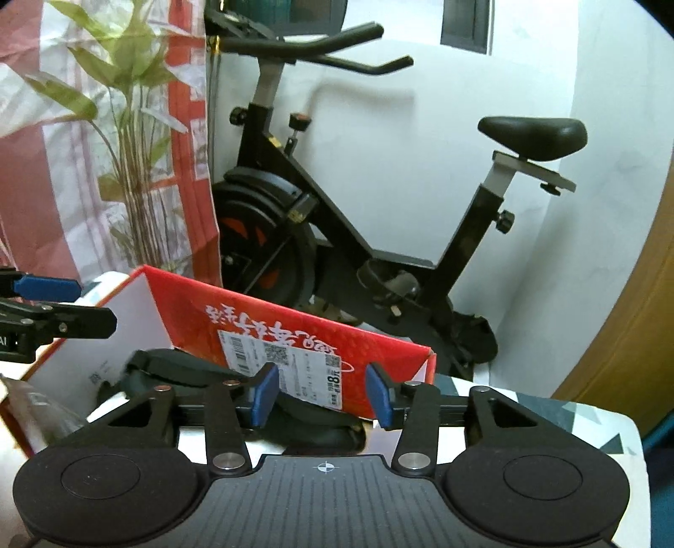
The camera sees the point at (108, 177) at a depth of 17.6 inches.
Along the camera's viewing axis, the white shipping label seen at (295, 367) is 11.4 inches out.
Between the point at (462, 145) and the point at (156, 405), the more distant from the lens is the point at (462, 145).
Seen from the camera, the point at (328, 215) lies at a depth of 30.3 inches.
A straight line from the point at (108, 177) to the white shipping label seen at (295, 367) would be 19.1 inches long.
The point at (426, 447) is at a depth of 2.4 inches.
